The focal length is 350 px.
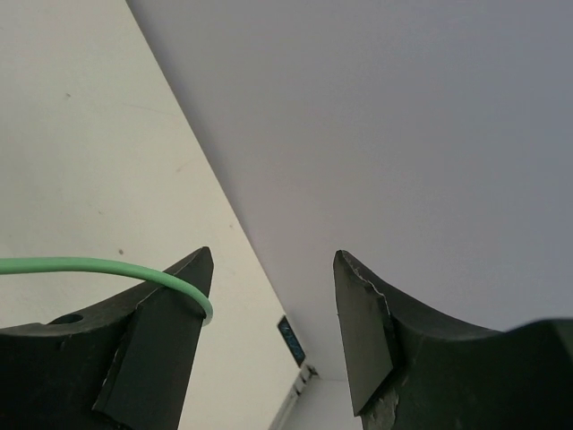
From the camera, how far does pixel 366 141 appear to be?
472mm

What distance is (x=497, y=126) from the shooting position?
0.40 meters

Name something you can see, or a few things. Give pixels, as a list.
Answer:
- pale-green cord (98, 265)

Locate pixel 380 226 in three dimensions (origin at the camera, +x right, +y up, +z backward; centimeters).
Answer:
(13.9, -0.9, -51.9)

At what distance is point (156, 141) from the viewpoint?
525mm

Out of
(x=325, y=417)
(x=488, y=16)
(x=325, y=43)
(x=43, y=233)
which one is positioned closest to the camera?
(x=488, y=16)

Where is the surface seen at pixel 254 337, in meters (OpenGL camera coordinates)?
(-0.056, -0.202, -0.606)

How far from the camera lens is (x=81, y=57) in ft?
1.50

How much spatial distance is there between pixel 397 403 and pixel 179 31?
1.935 feet

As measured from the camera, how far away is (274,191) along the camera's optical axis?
0.58 meters

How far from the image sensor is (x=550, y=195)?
0.40 meters

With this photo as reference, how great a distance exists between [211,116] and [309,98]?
17.7cm

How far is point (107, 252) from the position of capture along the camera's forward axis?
1.431 feet

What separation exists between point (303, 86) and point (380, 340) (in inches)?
17.67

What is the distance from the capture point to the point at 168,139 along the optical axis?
545 millimetres

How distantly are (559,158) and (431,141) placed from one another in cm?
13.4

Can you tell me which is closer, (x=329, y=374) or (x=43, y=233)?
(x=43, y=233)

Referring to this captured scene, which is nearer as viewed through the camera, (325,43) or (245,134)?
(325,43)
